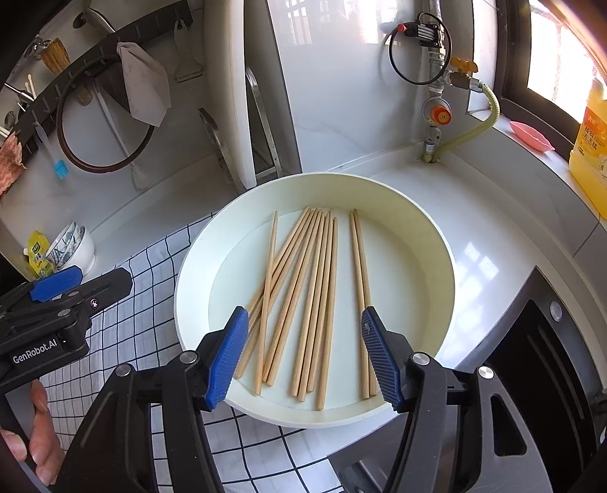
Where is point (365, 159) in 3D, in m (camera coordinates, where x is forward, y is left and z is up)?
(0.372, -0.106, 0.172)

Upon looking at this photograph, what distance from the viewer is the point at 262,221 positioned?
327 millimetres

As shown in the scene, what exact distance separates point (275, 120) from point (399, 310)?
0.304 meters

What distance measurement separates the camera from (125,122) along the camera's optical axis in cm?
31.3

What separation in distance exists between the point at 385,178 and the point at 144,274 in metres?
0.470

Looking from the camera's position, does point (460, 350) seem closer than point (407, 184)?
Yes

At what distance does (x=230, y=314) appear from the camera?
25.6 centimetres

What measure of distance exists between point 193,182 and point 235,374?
0.457 metres

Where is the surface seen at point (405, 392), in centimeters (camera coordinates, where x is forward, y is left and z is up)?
(6.2, -3.3, -4.4)

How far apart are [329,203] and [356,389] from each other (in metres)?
0.239

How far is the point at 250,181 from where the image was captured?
1.004ft

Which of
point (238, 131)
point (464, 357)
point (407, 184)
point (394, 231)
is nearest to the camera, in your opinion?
point (464, 357)

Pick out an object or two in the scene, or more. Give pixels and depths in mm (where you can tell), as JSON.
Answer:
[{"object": "round cream tray", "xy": [440, 243], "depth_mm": 211}, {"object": "yellow oil bottle", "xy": [592, 144]}]

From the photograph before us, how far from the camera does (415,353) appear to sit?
0.245ft

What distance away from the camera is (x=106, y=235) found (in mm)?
445

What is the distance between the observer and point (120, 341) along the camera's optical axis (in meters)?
0.272

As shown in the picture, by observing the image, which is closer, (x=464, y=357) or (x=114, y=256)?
(x=464, y=357)

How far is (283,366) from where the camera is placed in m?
0.213
